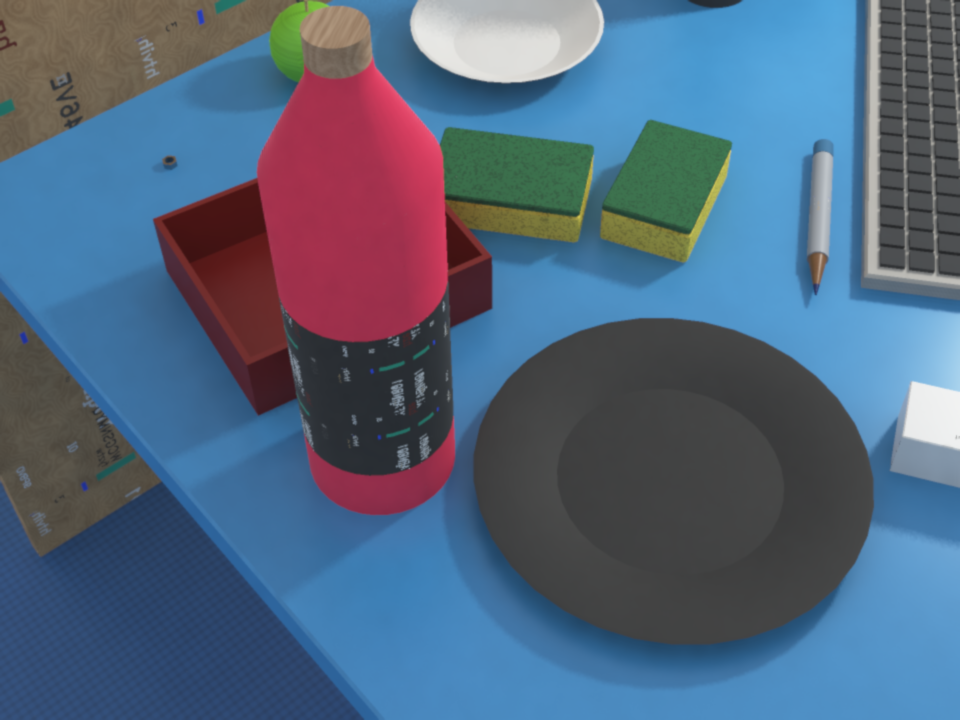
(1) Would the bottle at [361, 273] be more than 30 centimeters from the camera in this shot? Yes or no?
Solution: Yes.
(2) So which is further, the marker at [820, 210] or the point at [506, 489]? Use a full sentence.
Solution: Seen from the camera, of the marker at [820, 210] and the point at [506, 489] the further one is the marker at [820, 210].
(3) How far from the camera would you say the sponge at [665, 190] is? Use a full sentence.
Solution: The distance between the lens and the sponge at [665, 190] is 92.2 centimeters.
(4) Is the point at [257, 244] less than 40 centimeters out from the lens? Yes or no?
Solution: No.
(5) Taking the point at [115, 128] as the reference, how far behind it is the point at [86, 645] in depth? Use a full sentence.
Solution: The point at [86, 645] sits deeper in the scene than the point at [115, 128], by 53.3 centimeters.
